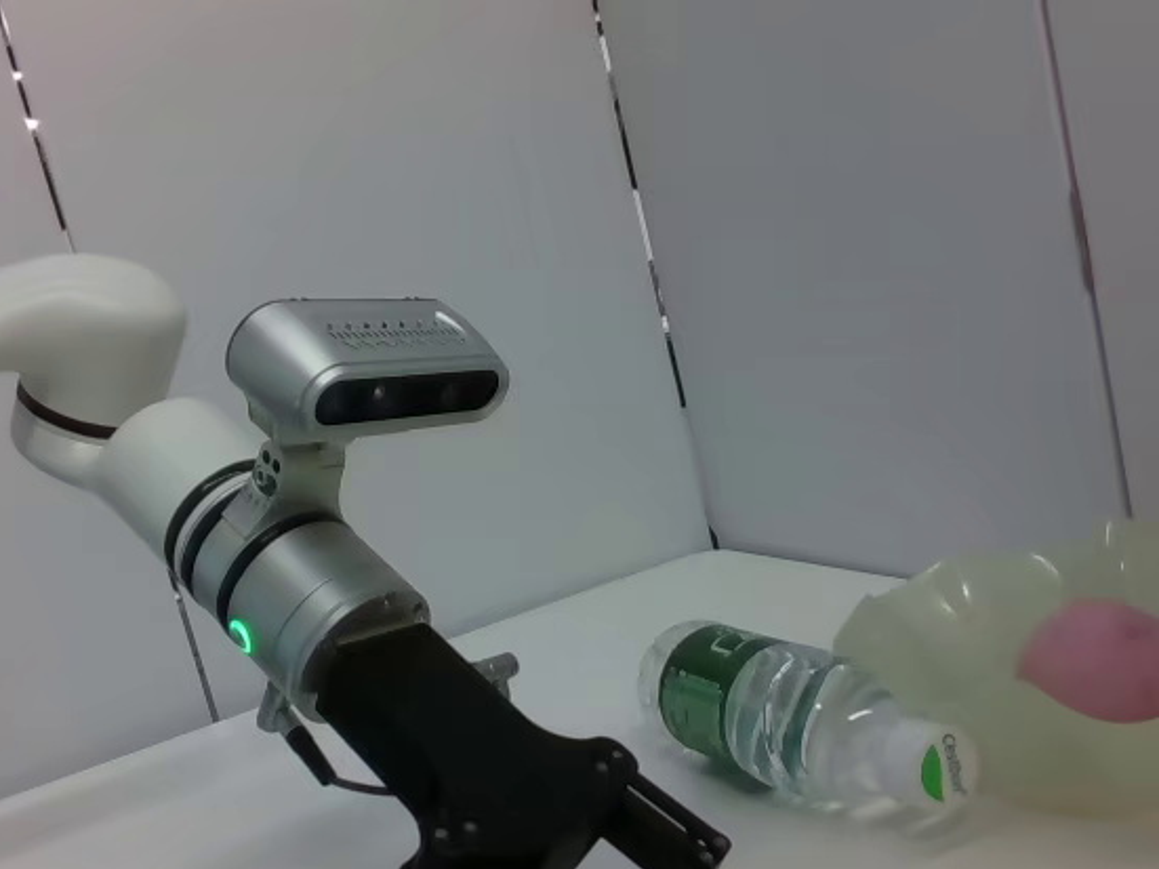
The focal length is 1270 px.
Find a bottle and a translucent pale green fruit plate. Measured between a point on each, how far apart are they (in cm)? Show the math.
Bottle: at (787, 720), depth ≈ 49.1 cm
Translucent pale green fruit plate: at (941, 640), depth ≈ 56.8 cm
Difference in the image plane ≈ 8.8 cm
Depth difference = 56.8 - 49.1 = 7.7 cm
Straight-line distance = √(difference in the image plane² + depth difference²) = √(8.8² + 7.7²) = 11.7 cm
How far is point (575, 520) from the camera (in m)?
0.952
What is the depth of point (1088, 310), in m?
0.602
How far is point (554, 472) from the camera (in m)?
0.944
